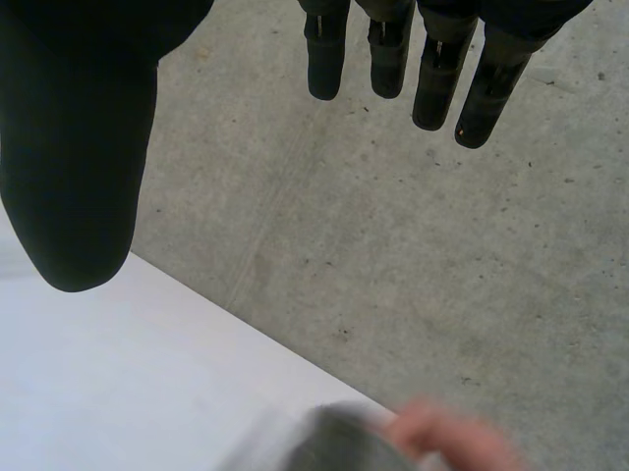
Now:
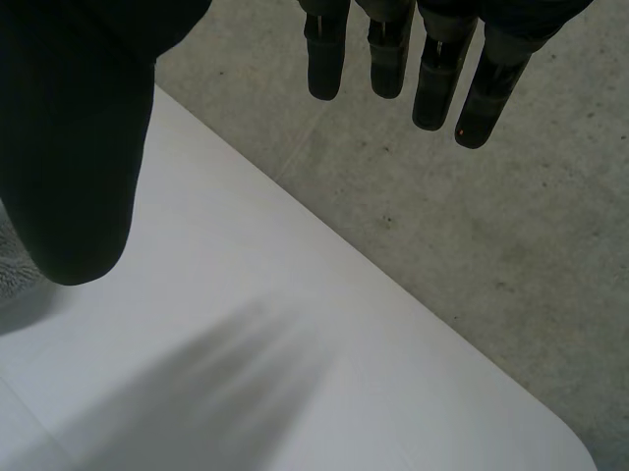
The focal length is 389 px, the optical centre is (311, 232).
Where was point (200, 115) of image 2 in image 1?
[141, 253]
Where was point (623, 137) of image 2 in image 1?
[536, 226]
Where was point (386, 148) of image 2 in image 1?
[329, 263]
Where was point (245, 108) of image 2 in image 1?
[186, 241]
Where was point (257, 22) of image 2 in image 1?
[188, 160]
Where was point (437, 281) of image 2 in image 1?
[404, 386]
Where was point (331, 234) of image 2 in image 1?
[290, 356]
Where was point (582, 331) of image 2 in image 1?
[554, 414]
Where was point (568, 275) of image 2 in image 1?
[525, 360]
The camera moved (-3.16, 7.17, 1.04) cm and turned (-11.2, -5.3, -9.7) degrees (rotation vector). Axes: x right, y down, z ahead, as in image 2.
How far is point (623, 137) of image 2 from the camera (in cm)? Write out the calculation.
In image 1: (536, 226)
Lens distortion: small
With the camera's turn undone = (536, 226) rotated by (11.2, 5.3, 9.7) degrees = (594, 191)
Shift in y = 191 - 137 = 54 px
Pixels from centre = 191 - 232 = -41 px
Depth = (focal length * move down - pixels from centre * move ahead) / shift = (389 * 7.17 - (-41) * 1.04) / 54 = (2789.13 - (-42.64)) / 54 = 2831.77 / 54 = 52.4 cm
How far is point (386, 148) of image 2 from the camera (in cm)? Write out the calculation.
In image 1: (329, 263)
Lens distortion: small
With the camera's turn undone = (329, 263) rotated by (11.2, 5.3, 9.7) degrees = (366, 193)
Shift in y = 193 - 148 = 45 px
Pixels from centre = 193 - 232 = -39 px
Depth = (focal length * move down - pixels from centre * move ahead) / shift = (389 * 7.17 - (-39) * 1.04) / 45 = (2789.13 - (-40.56)) / 45 = 2829.69 / 45 = 62.9 cm
